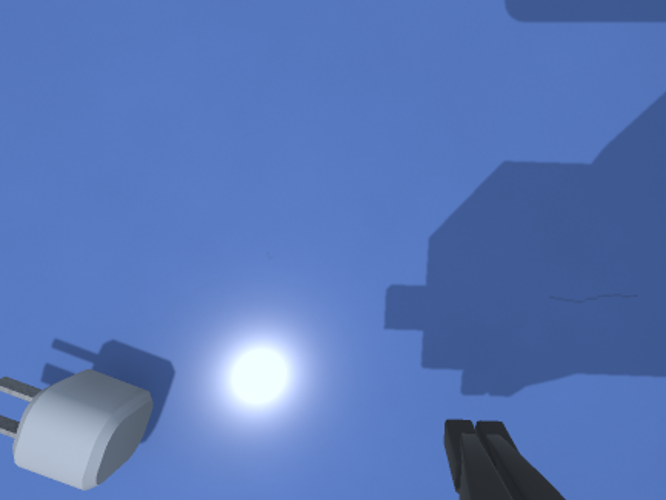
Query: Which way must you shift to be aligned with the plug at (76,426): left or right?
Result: left
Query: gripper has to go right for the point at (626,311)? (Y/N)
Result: Y
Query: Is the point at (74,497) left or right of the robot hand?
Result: left
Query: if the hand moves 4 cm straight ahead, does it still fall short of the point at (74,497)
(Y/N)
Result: N
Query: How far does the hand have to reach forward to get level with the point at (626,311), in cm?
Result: ~2.8 cm
